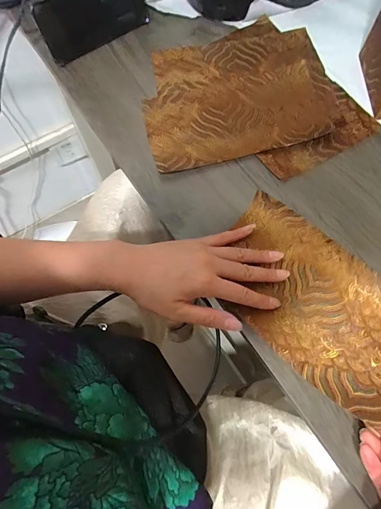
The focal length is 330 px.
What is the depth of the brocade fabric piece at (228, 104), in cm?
45.6
